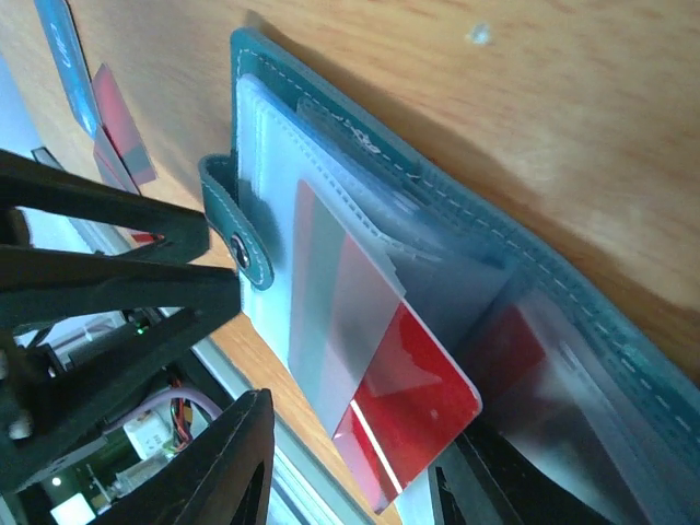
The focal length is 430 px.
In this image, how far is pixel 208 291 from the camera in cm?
12.5

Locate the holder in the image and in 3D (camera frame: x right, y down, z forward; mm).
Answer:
(328, 208), at (-4, -10, 87)

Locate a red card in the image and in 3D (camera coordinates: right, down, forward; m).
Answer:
(421, 410), at (0.014, 0.029, 0.083)

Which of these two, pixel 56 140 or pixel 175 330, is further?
pixel 56 140

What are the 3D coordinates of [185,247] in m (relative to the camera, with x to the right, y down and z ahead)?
(-0.061, -0.004, 0.162)

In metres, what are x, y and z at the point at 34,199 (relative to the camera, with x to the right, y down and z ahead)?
(-0.095, -0.018, 0.129)

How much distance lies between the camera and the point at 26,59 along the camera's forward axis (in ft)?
1.00

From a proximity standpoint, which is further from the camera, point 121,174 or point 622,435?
point 121,174

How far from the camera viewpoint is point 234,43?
100 millimetres

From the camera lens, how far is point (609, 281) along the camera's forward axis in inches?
2.51

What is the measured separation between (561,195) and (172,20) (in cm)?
12.2

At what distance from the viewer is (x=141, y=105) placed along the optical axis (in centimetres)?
17.7

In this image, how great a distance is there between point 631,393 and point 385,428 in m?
0.05

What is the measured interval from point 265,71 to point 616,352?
0.09 m

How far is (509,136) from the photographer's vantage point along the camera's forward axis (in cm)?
6.6

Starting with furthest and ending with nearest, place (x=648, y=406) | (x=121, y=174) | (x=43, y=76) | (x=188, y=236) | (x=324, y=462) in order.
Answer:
(x=43, y=76) > (x=121, y=174) > (x=324, y=462) > (x=188, y=236) > (x=648, y=406)

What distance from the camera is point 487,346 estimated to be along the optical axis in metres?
0.08

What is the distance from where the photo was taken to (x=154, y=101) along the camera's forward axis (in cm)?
16.3

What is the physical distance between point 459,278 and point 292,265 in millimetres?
47
